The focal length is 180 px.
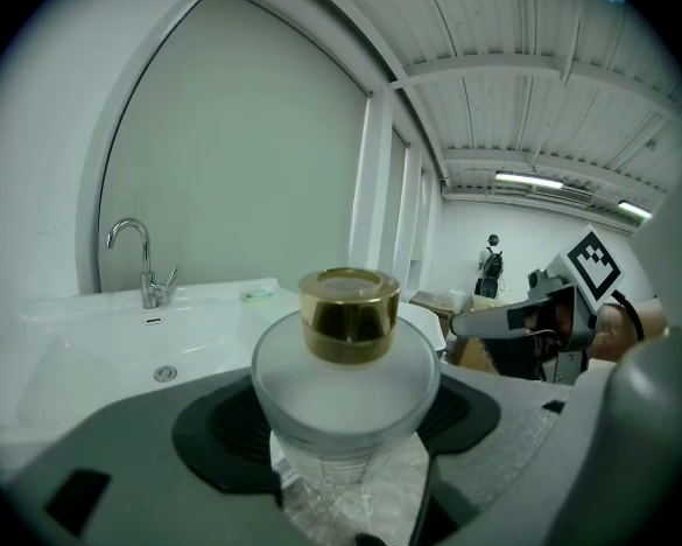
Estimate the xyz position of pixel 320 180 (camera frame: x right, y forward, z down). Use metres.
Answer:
(-0.143, 1.133, -0.642)

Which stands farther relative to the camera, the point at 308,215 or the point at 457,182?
the point at 457,182

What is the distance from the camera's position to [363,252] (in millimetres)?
1502

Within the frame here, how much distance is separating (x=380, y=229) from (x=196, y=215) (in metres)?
1.380

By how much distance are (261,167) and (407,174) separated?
6.886 feet

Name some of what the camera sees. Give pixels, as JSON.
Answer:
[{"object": "frosted glass bottle", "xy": [344, 382]}, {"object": "gold cap", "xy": [349, 314]}]

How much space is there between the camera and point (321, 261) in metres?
1.292

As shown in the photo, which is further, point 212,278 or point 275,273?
point 275,273

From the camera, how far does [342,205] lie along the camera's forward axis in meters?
1.363

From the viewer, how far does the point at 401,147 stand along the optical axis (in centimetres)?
205.1

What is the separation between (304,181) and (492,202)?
432.0cm

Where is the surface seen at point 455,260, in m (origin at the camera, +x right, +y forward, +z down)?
(2.625, 3.649, -0.293)

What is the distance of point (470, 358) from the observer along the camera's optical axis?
130.7cm

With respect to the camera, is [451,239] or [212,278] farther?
[451,239]

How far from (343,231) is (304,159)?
0.633 m

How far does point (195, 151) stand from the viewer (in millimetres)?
531

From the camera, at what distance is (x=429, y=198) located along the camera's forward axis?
9.111ft

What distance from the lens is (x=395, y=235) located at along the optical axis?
2309 millimetres
